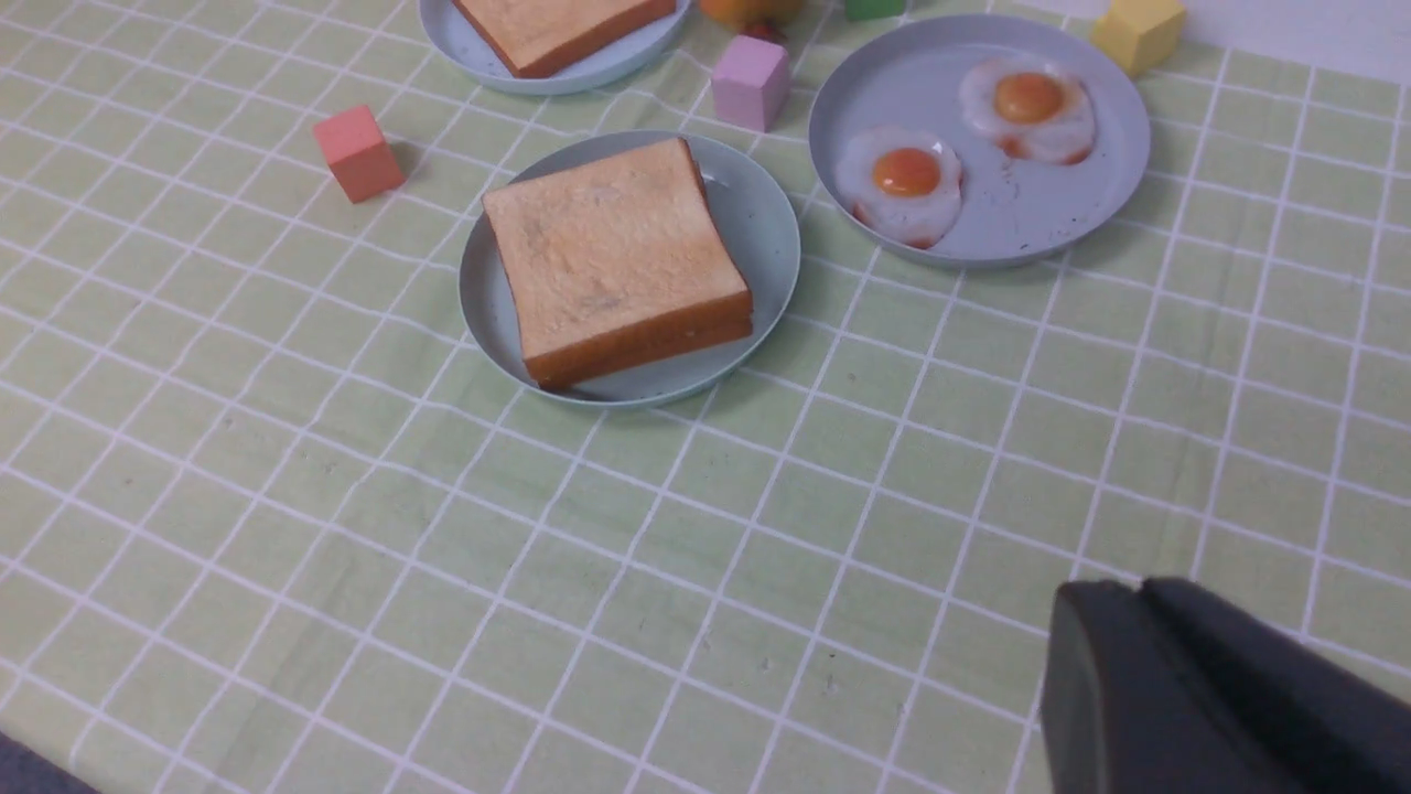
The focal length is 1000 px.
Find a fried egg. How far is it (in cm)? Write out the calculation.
Location: (898, 178)
Edge pixels: (839, 163), (962, 203)
Size in pixels = √((962 − 839)² + (203 − 163)²) = 129 px
Physical size ≈ 7.4 cm
Depth = focal length × physical size / size in pixels = 1000 × 7.4 / 129 = 57.4 cm
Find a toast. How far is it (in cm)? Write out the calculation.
Location: (629, 290)
Edge pixels: (511, 293), (719, 234)
Size in pixels = √((719 − 511)² + (293 − 234)²) = 216 px
Physical size ≈ 11.1 cm
Depth = focal length × physical size / size in pixels = 1000 × 11.1 / 216 = 51.4 cm
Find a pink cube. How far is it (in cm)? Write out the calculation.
Location: (752, 70)
Edge pixels: (713, 71), (787, 93)
Size in pixels = √((787 − 713)² + (93 − 71)²) = 77 px
Physical size ≈ 4.7 cm
Depth = focal length × physical size / size in pixels = 1000 × 4.7 / 77 = 61.0 cm
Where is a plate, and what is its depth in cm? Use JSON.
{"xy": [752, 211], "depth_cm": 57.0}
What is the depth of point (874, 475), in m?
0.48
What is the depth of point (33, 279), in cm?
62.1
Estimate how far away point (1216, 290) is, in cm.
51.0
